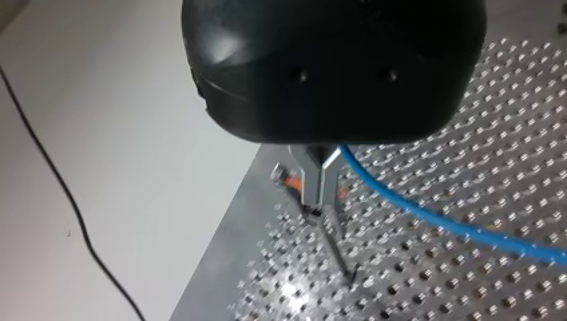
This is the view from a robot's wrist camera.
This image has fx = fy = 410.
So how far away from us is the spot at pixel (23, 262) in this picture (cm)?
I'd estimate 129.5 cm.
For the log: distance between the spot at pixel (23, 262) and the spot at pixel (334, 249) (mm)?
approx 1354 mm
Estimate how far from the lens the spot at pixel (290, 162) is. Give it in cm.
Looks like 41.4 cm.
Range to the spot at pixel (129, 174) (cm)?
I'd estimate 141.1 cm.
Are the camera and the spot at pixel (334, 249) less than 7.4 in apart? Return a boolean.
False
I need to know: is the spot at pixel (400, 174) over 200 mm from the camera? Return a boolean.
True
